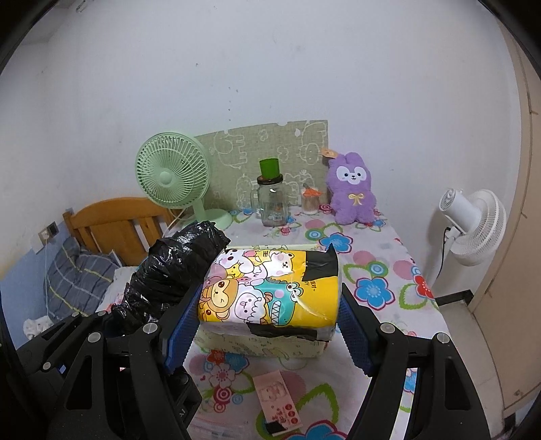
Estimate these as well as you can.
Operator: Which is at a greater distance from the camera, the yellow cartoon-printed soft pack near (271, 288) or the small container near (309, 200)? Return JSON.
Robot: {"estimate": "small container"}
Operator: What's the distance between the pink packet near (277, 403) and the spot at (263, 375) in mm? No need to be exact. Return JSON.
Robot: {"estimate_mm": 50}
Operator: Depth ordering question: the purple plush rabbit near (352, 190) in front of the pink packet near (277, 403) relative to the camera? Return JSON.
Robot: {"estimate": false}
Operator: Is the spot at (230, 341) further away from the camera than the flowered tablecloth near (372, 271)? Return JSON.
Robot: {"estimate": false}
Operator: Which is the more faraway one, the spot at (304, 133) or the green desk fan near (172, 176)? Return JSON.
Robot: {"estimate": "spot at (304, 133)"}
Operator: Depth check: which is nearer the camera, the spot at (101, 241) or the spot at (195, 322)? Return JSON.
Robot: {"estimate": "spot at (195, 322)"}
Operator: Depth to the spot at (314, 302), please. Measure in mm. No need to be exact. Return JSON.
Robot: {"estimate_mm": 89}
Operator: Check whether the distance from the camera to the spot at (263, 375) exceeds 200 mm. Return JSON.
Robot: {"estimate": true}
